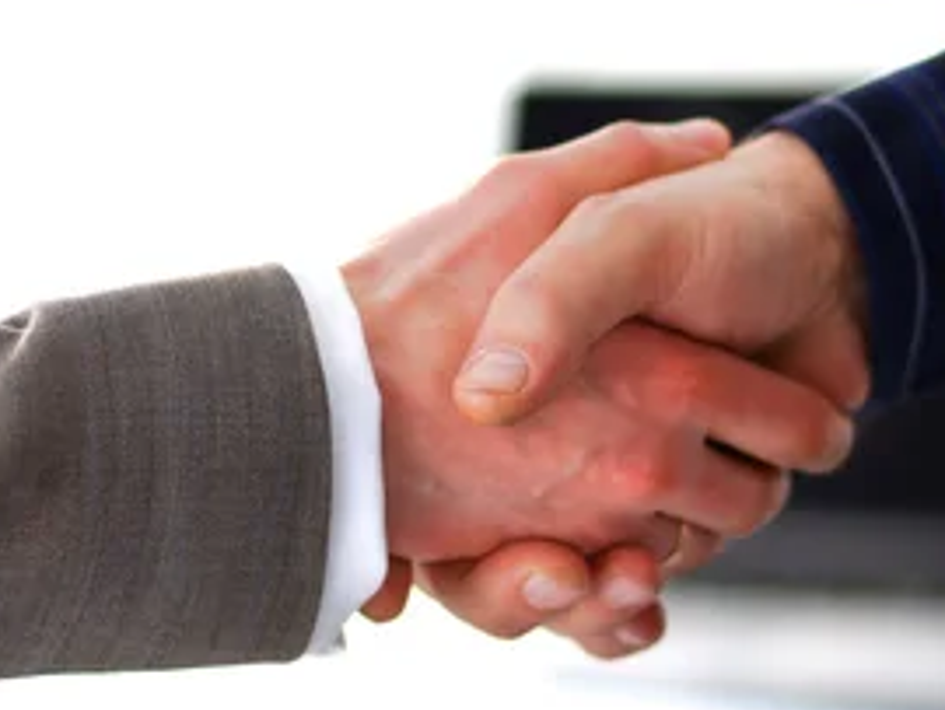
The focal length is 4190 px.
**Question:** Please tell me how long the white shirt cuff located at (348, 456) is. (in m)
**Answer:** 0.11 metres

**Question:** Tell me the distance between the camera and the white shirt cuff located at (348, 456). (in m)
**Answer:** 1.19 metres

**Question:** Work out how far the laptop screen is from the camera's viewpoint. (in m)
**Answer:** 1.80 metres

